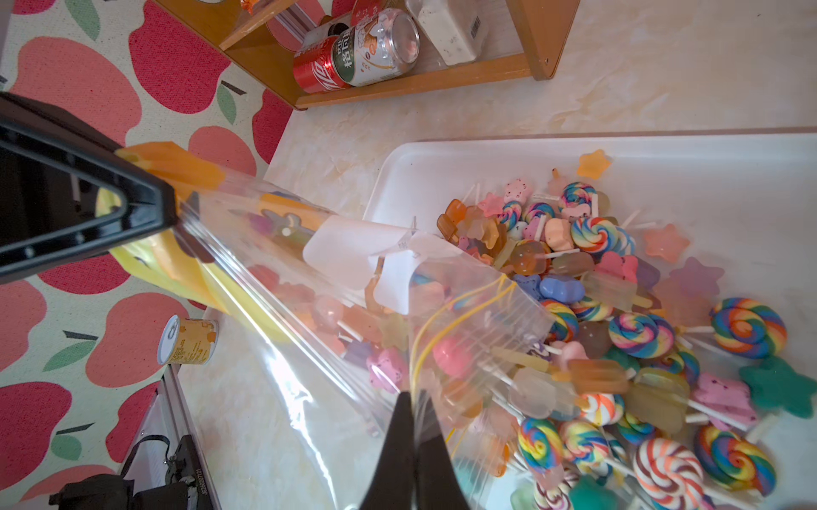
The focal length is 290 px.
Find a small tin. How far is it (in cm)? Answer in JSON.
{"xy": [188, 341], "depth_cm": 47.8}
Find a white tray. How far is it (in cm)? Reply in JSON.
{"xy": [707, 177], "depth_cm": 17.7}
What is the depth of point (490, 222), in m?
0.232
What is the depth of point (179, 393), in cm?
53.2
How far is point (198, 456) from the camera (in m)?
0.432
